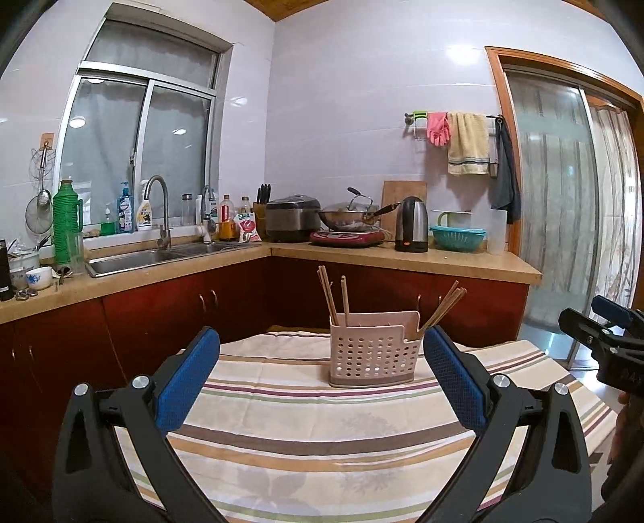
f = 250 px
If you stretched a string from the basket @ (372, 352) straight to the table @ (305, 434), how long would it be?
The Euclidean distance from the basket @ (372, 352) to the table @ (305, 434) measures 0.196 m.
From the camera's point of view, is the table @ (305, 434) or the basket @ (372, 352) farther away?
Of the basket @ (372, 352) and the table @ (305, 434), the one with the larger depth is the basket.
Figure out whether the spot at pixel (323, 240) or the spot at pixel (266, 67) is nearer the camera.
Checking the spot at pixel (266, 67) against the spot at pixel (323, 240), the one with less depth is the spot at pixel (323, 240).
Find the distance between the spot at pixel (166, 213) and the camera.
Seen from the camera, the spot at pixel (166, 213) lies at a depth of 1.050 m.
